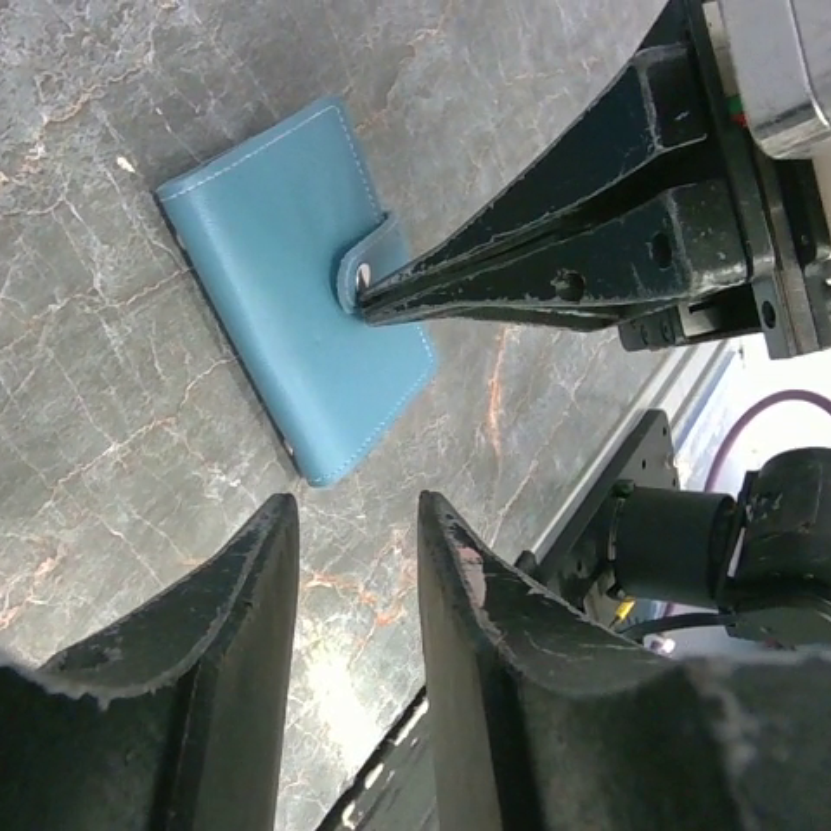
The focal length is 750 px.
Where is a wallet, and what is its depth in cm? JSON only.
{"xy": [289, 234], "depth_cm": 22.8}
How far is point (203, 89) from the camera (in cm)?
22.2
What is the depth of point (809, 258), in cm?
15.1
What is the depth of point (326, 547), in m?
0.265
